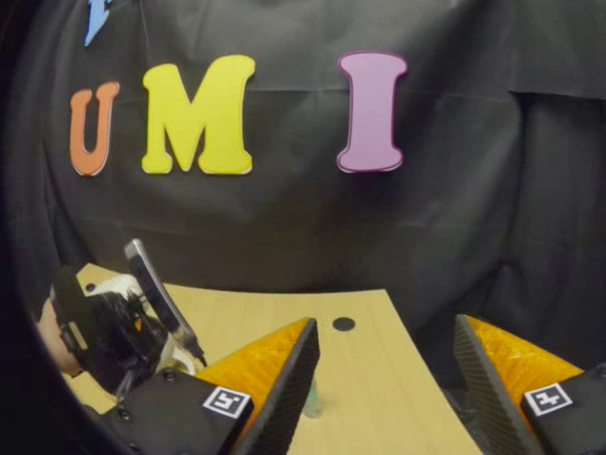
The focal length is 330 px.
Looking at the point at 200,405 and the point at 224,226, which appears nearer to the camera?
the point at 200,405

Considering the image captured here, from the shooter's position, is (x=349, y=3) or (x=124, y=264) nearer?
(x=349, y=3)

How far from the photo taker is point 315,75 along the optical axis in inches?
27.99

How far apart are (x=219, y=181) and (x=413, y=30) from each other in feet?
2.130

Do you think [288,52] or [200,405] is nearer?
[200,405]

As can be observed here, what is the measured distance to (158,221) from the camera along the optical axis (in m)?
0.844

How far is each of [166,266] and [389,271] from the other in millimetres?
640

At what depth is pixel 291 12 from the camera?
2.122 ft

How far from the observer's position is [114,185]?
31.51 inches

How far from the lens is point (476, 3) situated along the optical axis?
610 millimetres

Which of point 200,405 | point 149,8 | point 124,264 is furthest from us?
point 124,264

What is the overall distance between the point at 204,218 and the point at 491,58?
0.920 meters

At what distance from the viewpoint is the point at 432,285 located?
0.928 meters

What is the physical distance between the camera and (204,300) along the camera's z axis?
2.908 feet

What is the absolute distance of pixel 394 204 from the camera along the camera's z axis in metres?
0.835

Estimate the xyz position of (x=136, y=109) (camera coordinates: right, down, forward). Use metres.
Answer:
(-0.456, -0.327, 0.736)

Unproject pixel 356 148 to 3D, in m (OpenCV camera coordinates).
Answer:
(0.126, -0.217, 0.772)

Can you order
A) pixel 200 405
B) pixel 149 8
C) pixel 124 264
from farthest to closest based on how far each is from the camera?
pixel 124 264 > pixel 149 8 > pixel 200 405

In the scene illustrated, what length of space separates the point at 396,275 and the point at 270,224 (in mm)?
392

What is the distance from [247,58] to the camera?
698 mm

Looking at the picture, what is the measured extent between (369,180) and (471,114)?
34.5cm

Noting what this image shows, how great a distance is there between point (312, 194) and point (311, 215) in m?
0.063

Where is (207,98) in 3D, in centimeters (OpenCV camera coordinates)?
(-25.0, -34.5, 73.3)
